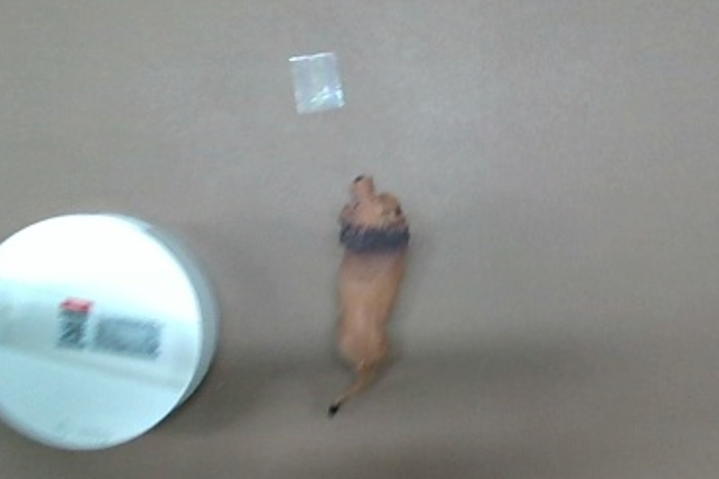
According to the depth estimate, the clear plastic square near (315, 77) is 40 centimetres from the camera.
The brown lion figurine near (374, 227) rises 7 centimetres from the table.
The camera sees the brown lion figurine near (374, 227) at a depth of 34 centimetres.
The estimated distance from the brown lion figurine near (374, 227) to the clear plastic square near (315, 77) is 11 centimetres.
